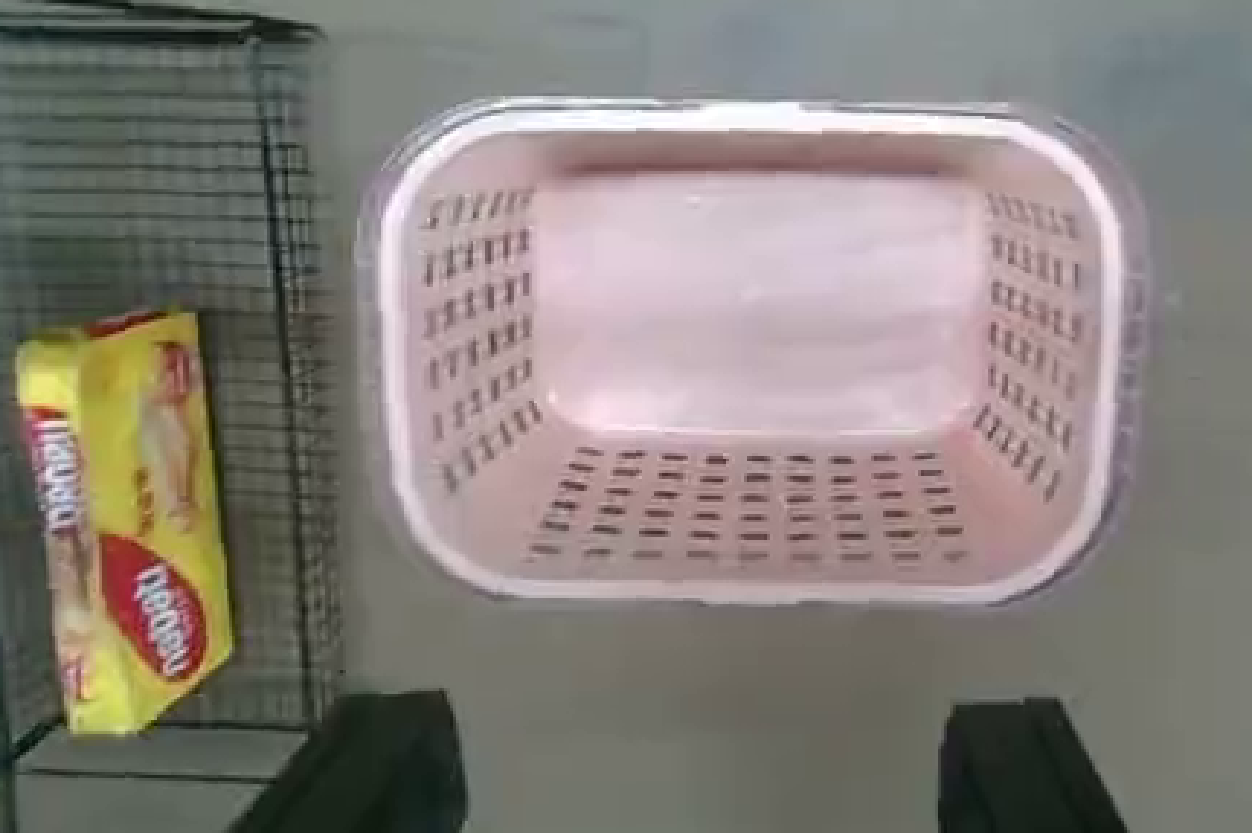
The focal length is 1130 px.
Input: Disregarding distance from the camera, which is smaller: the pink basket at pixel (762, 500) or the yellow pack?
Output: The yellow pack.
Input: Which is it in the photo: is the yellow pack to the left or to the right of the pink basket at pixel (762, 500)?
Output: Left.
